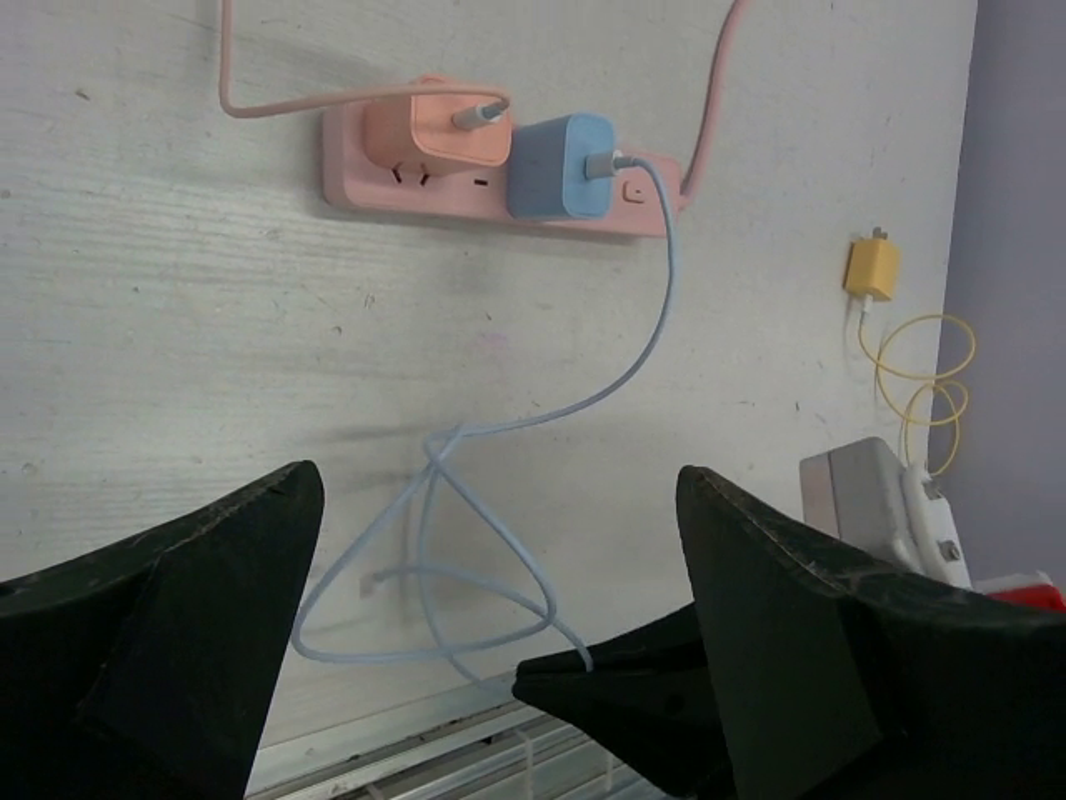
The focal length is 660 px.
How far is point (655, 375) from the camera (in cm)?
42.2
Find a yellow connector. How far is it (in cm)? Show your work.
Pixel: (875, 257)
Opposite edges: (850, 259), (896, 268)
Size in pixels = √((896 − 850)² + (268 − 259)²) = 47 px
Real size ≈ 4.0 cm
Depth = focal length × real size ÷ size in pixels = 660 × 4.0 ÷ 47 = 56.2 cm
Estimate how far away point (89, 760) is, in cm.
7.4
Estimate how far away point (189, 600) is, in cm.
9.3
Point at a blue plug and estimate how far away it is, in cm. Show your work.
Pixel: (550, 187)
Opposite edges: (561, 119), (561, 219)
Size in pixels = 219 − 119 = 100 px
Real size ≈ 4.0 cm
Depth = focal length × real size ÷ size in pixels = 660 × 4.0 ÷ 100 = 26.4 cm
